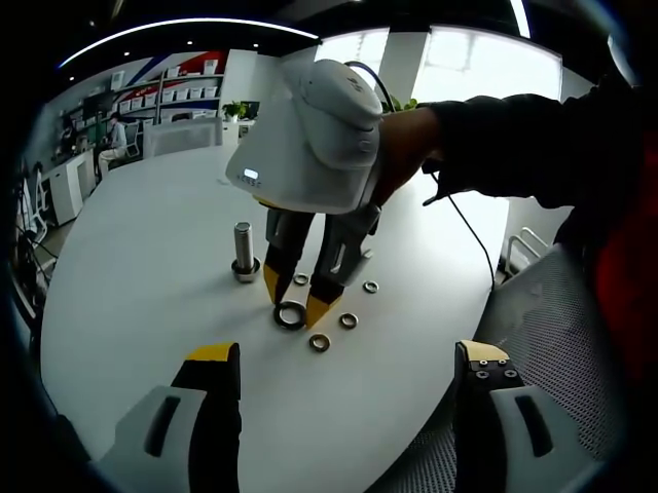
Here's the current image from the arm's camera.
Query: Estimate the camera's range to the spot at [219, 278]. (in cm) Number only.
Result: 22.6
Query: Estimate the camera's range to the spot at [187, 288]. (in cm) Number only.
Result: 20.0
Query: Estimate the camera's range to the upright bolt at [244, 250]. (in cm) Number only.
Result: 21.6
